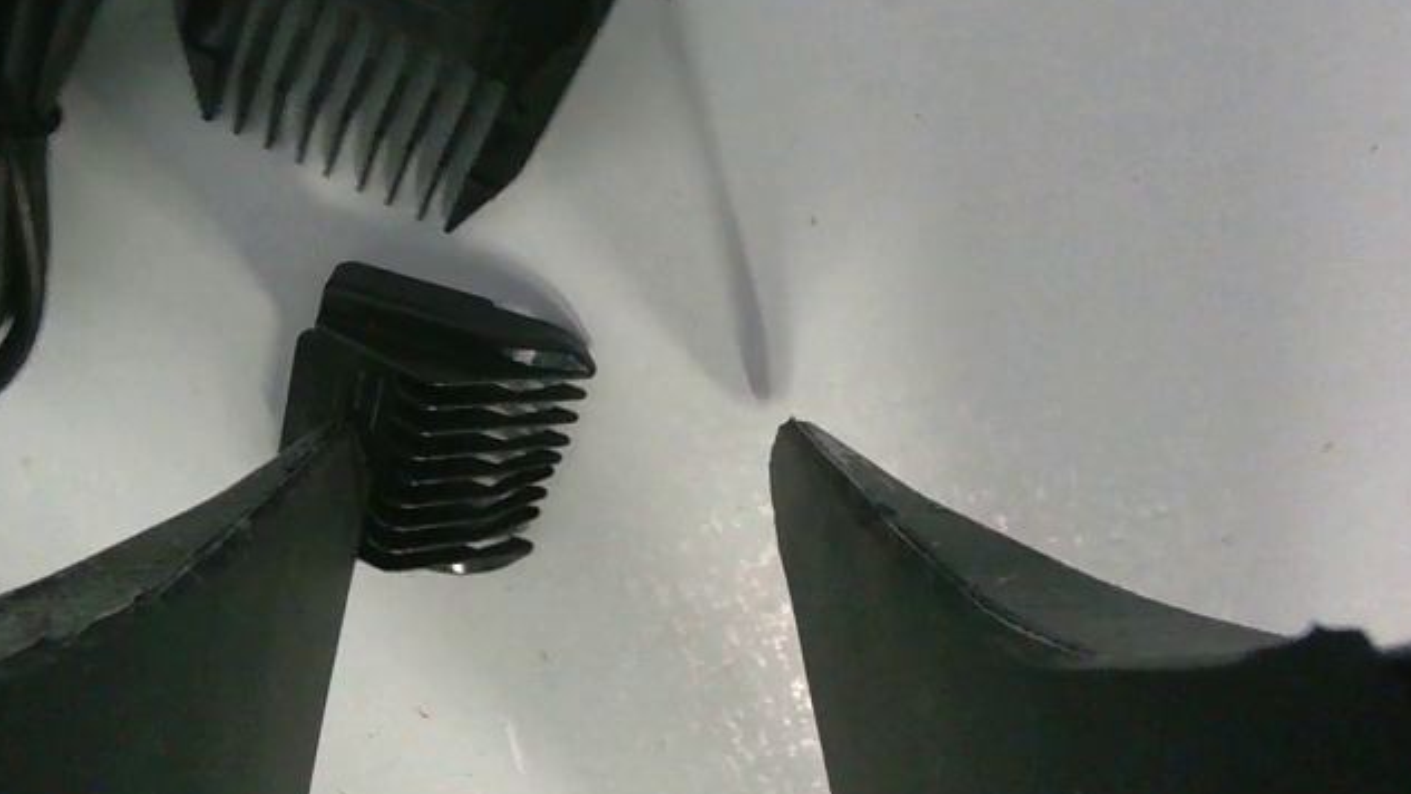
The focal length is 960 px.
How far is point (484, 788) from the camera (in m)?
0.205
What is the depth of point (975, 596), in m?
0.081
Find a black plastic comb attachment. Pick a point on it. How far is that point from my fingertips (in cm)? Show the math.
Where the fingertips would meet: pixel (566, 442), depth ≈ 14.9 cm
Black plastic comb attachment: pixel (426, 366), depth ≈ 14.3 cm
Ahead = object depth - fingertip depth = 14.3 - 14.9 = -0.6 cm
Right of the fingertips ≈ -2.1 cm
Down from the fingertips ≈ -1.2 cm
Distance = sqrt(ahead^2 + right^2 + down^2) = sqrt((-0.6)^2 + (-2.1)^2 + (-1.2)^2) = 2.5 cm
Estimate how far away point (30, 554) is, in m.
0.180
